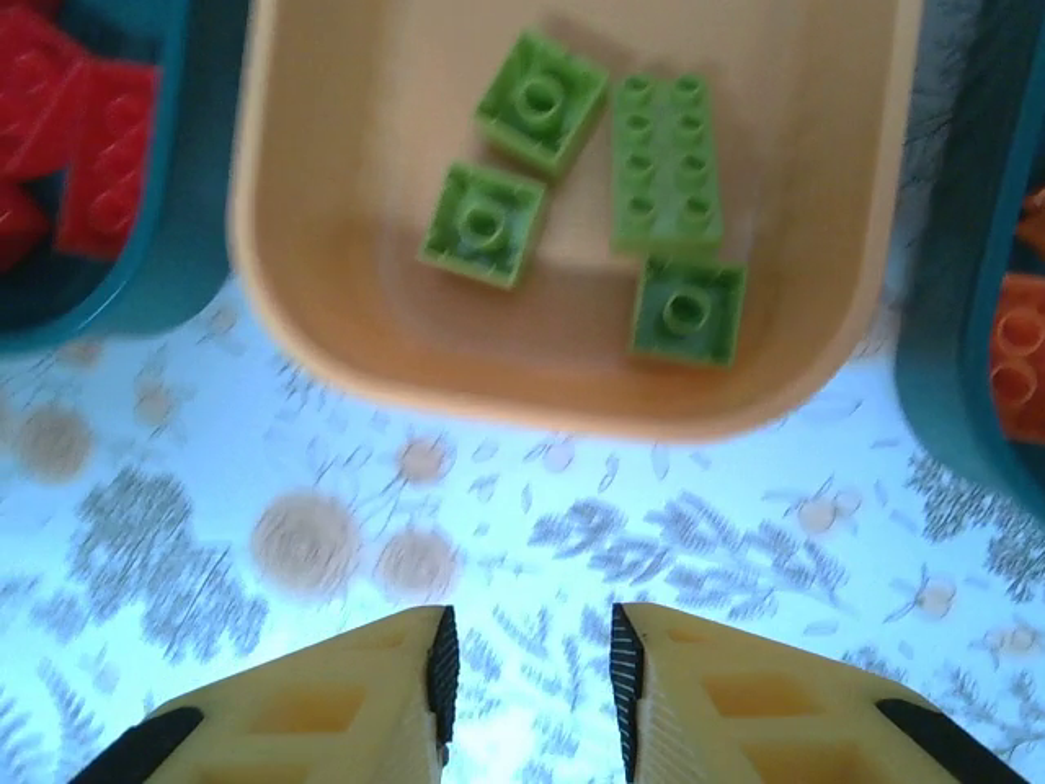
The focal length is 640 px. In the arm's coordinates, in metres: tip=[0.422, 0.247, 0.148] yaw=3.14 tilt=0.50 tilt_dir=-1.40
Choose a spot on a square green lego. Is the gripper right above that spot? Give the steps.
Square green lego: pixel (542, 102)
Spot straight below the gripper: (564, 512)
Gap right in the picture: about -0.003 m
Gap up in the picture: about 0.133 m
Picture right, in the arm's axes = (cos(yaw), sin(yaw)) = (cos(3.14), sin(3.14)) = (-1.000, 0.002)
Picture up, in the arm's axes = (-sin(yaw), cos(yaw)) = (-0.002, -1.000)
Move = gap right * picture right + gap up * picture up = -0.003 * (-1.000, 0.002) + 0.133 * (-0.002, -1.000) = (0.003, -0.133) m
Goal = tip + move = (0.422, 0.247) + (0.003, -0.133) = (0.425, 0.114) m
Length of the move = sqrt(0.003^2 + (-0.133)^2) = 0.133 m
Lined up (within 0.02 m)? 0.133 >= 0.02, so no
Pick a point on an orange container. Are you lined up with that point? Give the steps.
Orange container: pixel (361, 89)
Spot straight below the gripper: (564, 512)
Gap right in the picture: about -0.063 m
Gap up in the picture: about 0.144 m
Picture right, in the arm's axes = (cos(yaw), sin(yaw)) = (cos(3.14), sin(3.14)) = (-1.000, 0.002)
Picture up, in the arm's axes = (-sin(yaw), cos(yaw)) = (-0.002, -1.000)
Move = gap right * picture right + gap up * picture up = -0.063 * (-1.000, 0.002) + 0.144 * (-0.002, -1.000) = (0.063, -0.144) m
Goal = tip + move = (0.422, 0.247) + (0.063, -0.144) = (0.485, 0.103) m
Length of the move = sqrt(0.063^2 + (-0.144)^2) = 0.157 m
Lined up (within 0.02 m)? 0.157 >= 0.02, so no
